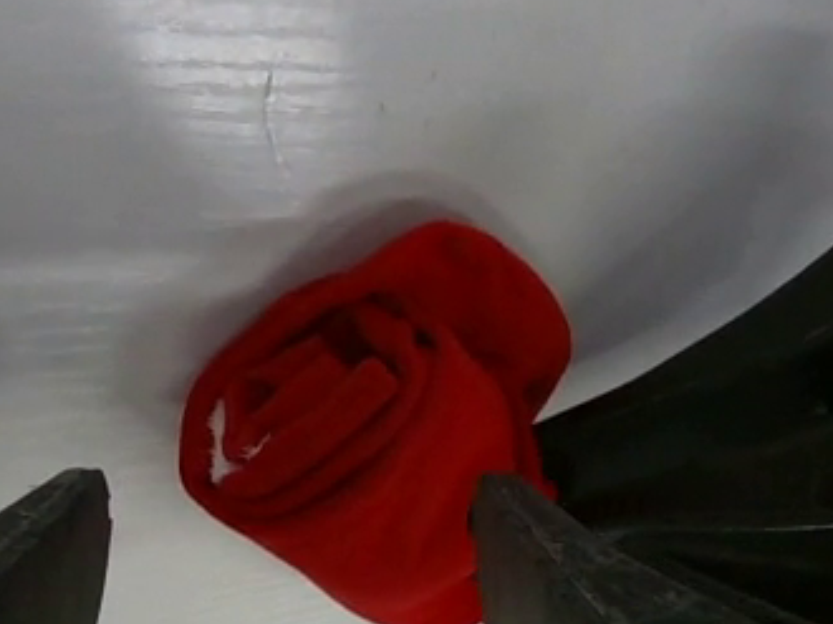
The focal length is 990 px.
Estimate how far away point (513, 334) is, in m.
0.200
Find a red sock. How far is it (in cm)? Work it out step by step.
Position in the image: (347, 425)
Edge pixels: (293, 564), (508, 251)
Size in pixels = √((508 − 293)² + (564 − 251)²) = 380 px
Physical size ≈ 7.2 cm
Distance = focal length × physical size ÷ size in pixels = 990 × 7.2 ÷ 380 = 18.8 cm
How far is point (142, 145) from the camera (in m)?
0.151
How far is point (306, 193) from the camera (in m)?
0.171
